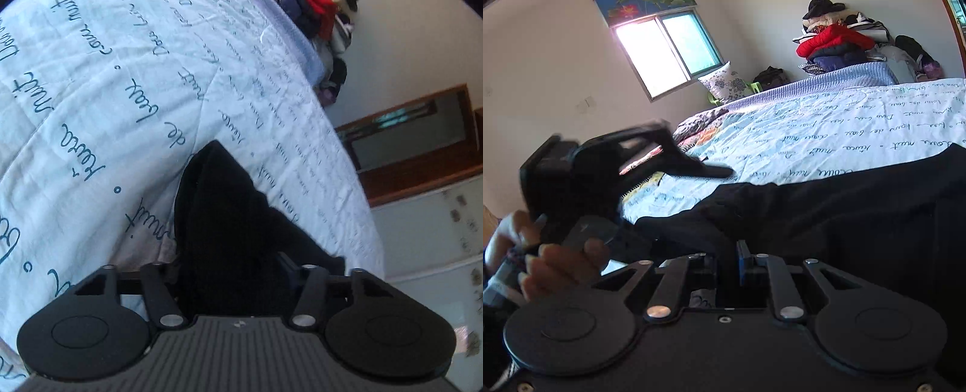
**depth of the point at (733, 131)
I need it in m.**
0.76 m

**depth of the flowered pillow at (728, 82)
I need it in m.**
2.23 m

**depth of the point at (647, 102)
I need it in m.**
2.03 m

